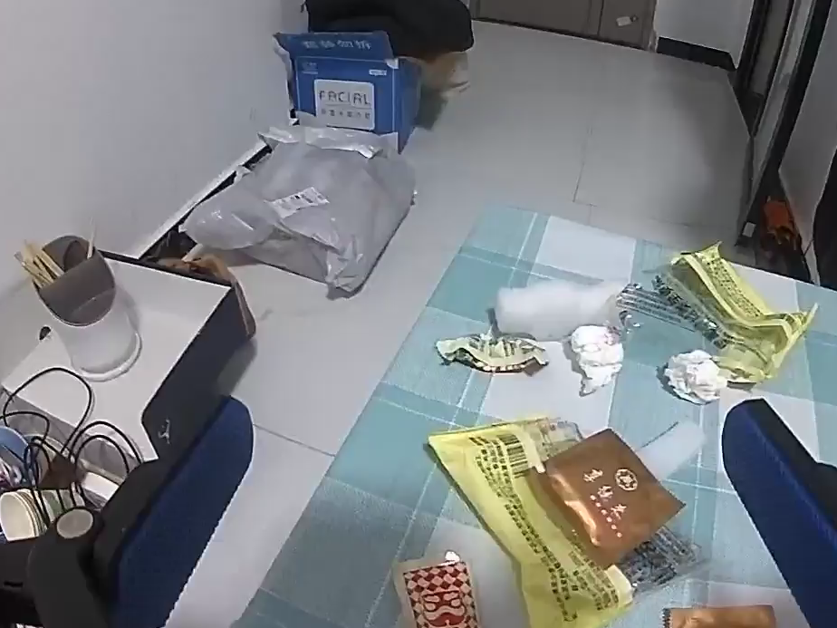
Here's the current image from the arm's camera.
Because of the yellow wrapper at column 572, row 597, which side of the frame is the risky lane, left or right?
right
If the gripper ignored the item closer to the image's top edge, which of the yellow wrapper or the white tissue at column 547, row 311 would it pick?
the yellow wrapper
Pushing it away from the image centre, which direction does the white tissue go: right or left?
right
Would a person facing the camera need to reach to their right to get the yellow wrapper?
no
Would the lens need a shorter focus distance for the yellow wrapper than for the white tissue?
yes
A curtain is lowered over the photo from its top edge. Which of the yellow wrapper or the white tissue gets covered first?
the white tissue
